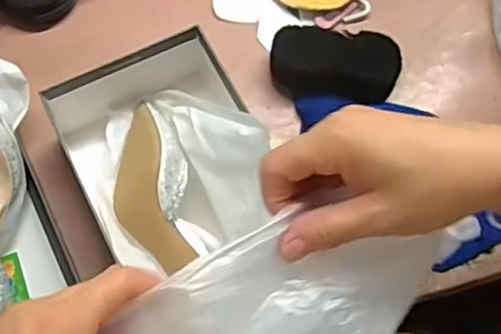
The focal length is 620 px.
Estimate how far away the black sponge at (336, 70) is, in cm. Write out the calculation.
Edges: (269, 62), (401, 67)
Actual span: about 13.5 cm
Apparent span = sqrt((401 - 269)^2 + (67 - 62)^2) = 132 px
Distance = focal length * actual span / apparent span = 620 * 13.5 / 132 = 63.4 cm
